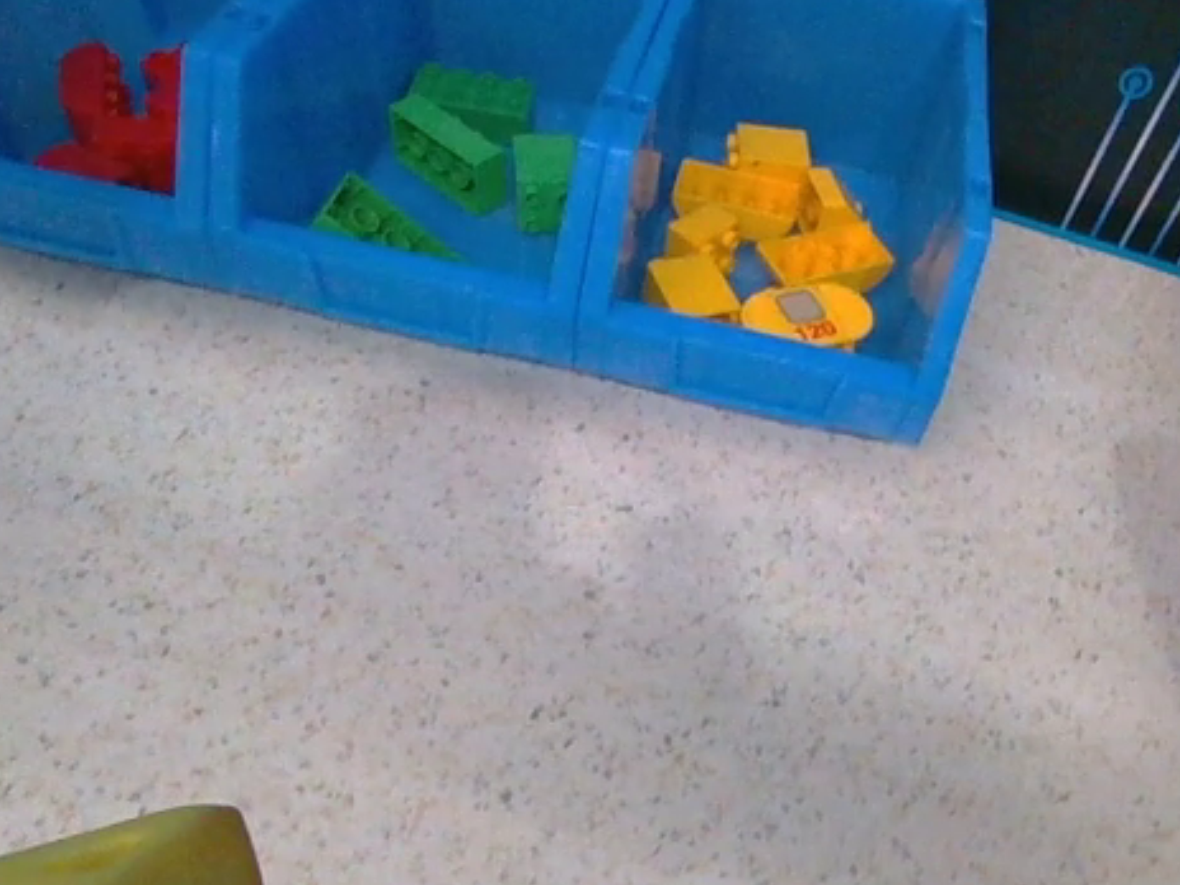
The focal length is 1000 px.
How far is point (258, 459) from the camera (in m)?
0.401
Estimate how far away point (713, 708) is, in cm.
36.7
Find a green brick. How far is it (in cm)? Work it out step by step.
Location: (494, 105)
Edge pixels: (412, 94), (532, 115)
Apparent size = sqrt((532 - 412)^2 + (115 - 94)^2) = 122 px
Real size ≈ 6.3 cm
Distance = focal length * real size / apparent size = 1000 * 6.3 / 122 = 51.6 cm
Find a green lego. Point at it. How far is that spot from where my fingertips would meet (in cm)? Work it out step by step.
Where the fingertips would meet: pixel (748, 855), depth ≈ 9.3 cm
Green lego: pixel (545, 158), depth ≈ 49.4 cm
Forward = object depth - fingertip depth = 49.4 - 9.3 = 40.1 cm
Right of the fingertips ≈ -9.5 cm
Down from the fingertips ≈ -19.7 cm
Total distance = sqrt(forward^2 + right^2 + down^2) = sqrt(40.1^2 + (-9.5)^2 + (-19.7)^2) = 45.7 cm
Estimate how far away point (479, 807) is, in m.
0.331
